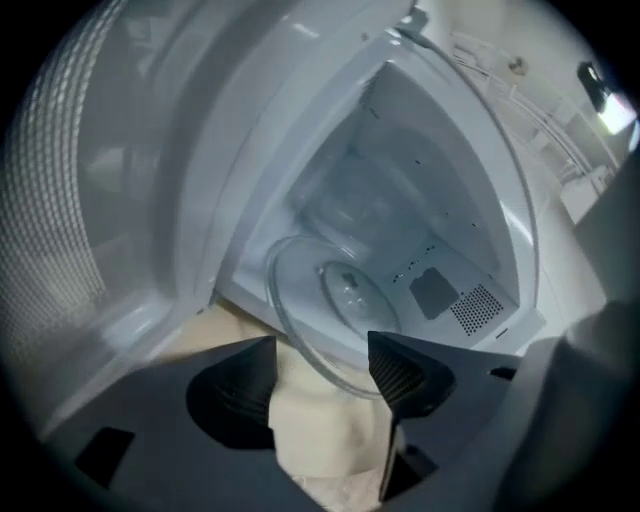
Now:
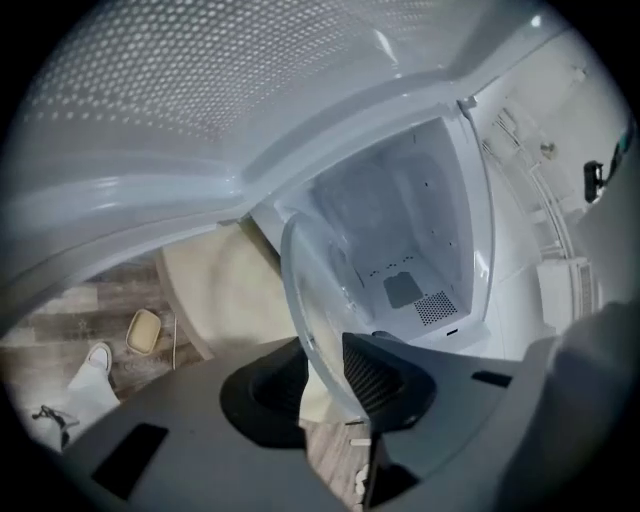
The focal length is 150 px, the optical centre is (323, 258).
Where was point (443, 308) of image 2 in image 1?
[486, 307]
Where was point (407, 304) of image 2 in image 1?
[443, 311]
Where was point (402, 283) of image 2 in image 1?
[431, 284]
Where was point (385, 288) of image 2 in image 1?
[413, 295]
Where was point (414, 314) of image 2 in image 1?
[454, 323]
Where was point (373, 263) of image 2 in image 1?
[392, 266]
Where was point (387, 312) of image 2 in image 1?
[421, 326]
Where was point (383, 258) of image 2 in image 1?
[401, 257]
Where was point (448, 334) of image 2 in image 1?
[497, 337]
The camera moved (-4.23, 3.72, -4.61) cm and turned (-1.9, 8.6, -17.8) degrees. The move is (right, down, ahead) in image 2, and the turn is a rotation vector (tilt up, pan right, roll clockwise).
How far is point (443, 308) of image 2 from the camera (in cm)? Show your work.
In image 1: (486, 307)
Lens distortion: too large to triangulate
Depth by eye ~ 22.4 cm
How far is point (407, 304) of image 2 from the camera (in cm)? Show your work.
In image 1: (443, 311)
Lens distortion: too large to triangulate
Depth by eye ~ 27.9 cm
